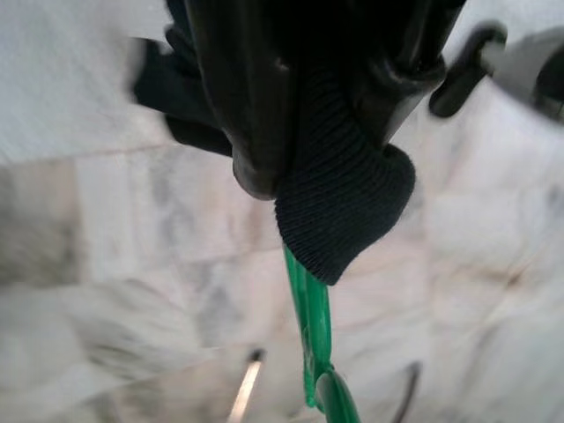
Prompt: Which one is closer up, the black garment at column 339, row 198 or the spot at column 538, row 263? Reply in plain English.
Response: Of the two, the black garment at column 339, row 198 and the spot at column 538, row 263, the one nearest the camera is the black garment at column 339, row 198.

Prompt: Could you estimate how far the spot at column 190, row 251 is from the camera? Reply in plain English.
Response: The distance from the camera to the spot at column 190, row 251 is 82.3 cm.

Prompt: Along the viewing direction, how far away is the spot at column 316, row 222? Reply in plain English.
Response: Measured from the camera, the spot at column 316, row 222 is 7.1 cm away.

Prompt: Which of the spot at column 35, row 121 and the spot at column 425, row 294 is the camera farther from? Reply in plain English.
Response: As for the spot at column 35, row 121 and the spot at column 425, row 294, the farther away is the spot at column 425, row 294.

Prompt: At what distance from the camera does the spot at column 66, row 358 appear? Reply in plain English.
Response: The spot at column 66, row 358 is at a depth of 93.6 cm.

